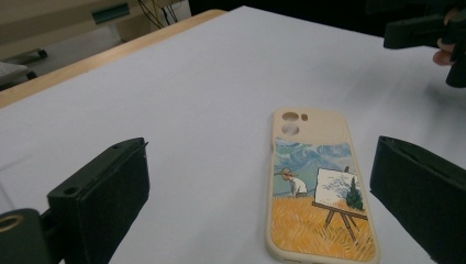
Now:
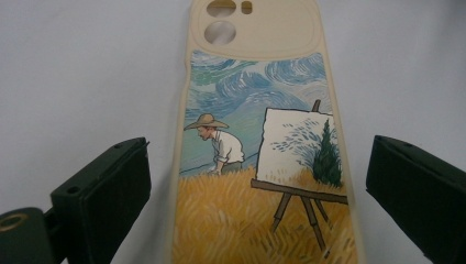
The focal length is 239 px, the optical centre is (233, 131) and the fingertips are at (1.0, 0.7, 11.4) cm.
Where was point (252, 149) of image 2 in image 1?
[311, 187]
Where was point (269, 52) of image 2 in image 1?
[318, 140]
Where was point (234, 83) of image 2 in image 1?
[300, 154]
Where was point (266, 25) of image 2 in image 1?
[316, 127]
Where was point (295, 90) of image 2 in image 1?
[334, 160]
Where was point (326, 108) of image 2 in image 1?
[353, 170]
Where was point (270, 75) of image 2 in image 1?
[320, 152]
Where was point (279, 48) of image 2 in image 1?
[324, 139]
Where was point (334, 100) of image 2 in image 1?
[357, 167]
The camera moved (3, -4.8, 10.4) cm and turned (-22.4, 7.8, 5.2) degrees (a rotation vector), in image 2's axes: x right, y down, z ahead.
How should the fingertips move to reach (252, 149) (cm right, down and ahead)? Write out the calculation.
In image 1: (311, 187)
Lens distortion: small
Without the rotation = (311, 187) rotated by (22.4, -7.8, -5.2) degrees = (276, 86)
Parallax in y = 86 - 149 = -63 px
Pixels from centre = 86 - 131 = -45 px
Depth = (focal length * move down - pixels from centre * move ahead) / parallax = (239 * (-4.8) - (-45) * 10.4) / (-63) = (-1147.2 - (-468)) / (-63) = -679.2 / (-63) = 10.8 cm
Right of the camera = (x - centre x) * depth / focal length = (252 - 233) * 10.8 / 239 = 0.9 cm
Down from the camera = (y - centre y) * depth / focal length = (149 - 131) * 10.8 / 239 = 0.8 cm
Offset = (right, down, depth) - fingertips = (0.9, 0.8, 10.8) - (1.0, 0.7, 11.4) = (-0.1, 0.1, -0.6) cm
Between the fingers? yes
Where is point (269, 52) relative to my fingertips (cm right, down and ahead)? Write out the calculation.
In image 1: (318, 140)
Lens distortion: small
Without the rotation = (318, 140) rotated by (22.4, -7.8, -5.2) degrees = (283, 38)
Parallax in x = 283 - 269 = 14 px
Pixels from centre = 283 - 233 = 50 px
Depth = (focal length * move right - pixels from centre * move ahead) / parallax = (239 * 3 - 50 * 10.4) / 14 = (717 - 520) / 14 = 197 / 14 = 14.1 cm
Right of the camera = (x - centre x) * depth / focal length = (269 - 233) * 14.1 / 239 = 2.1 cm
Down from the camera = (y - centre y) * depth / focal length = (52 - 131) * 14.1 / 239 = -4.7 cm
Offset = (right, down, depth) - fingertips = (2.1, -4.7, 14.1) - (1.0, 0.7, 11.4) = (1.1, -5.4, 2.7) cm
Between the fingers? no
